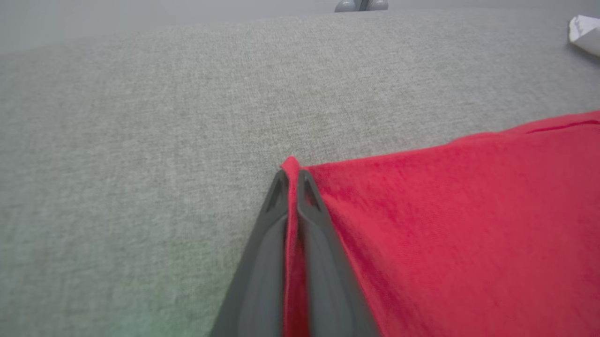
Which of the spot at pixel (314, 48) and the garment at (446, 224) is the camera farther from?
The spot at pixel (314, 48)

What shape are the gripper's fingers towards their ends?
Tapered, narrowing to the tips

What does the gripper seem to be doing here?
Gripping or lifting cloth, perhaps to fold it

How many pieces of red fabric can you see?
There is one piece of red fabric.

